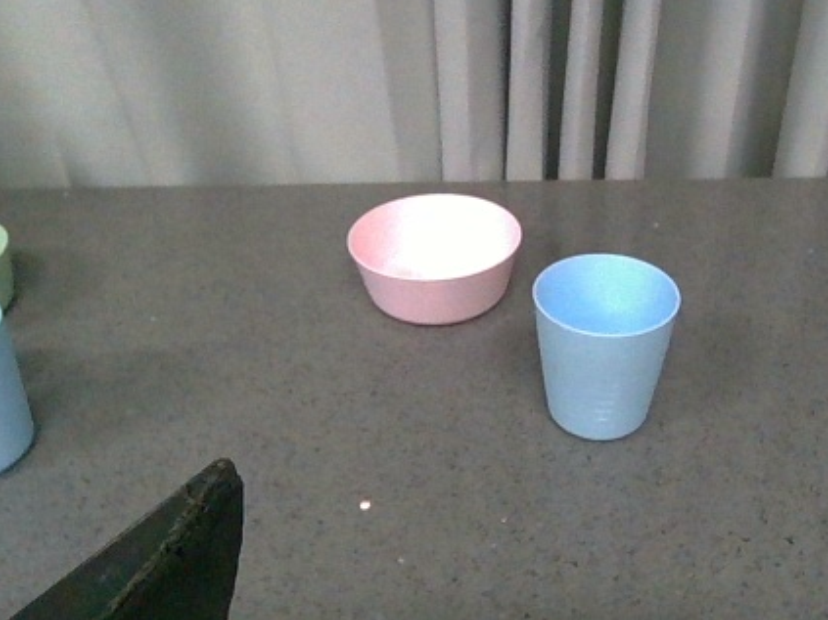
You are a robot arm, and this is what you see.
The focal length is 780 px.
Query: Robot, how far are your fingertips from the cup at pixel (607, 308), in cm? Round it. Return JSON.
Result: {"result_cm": 35}
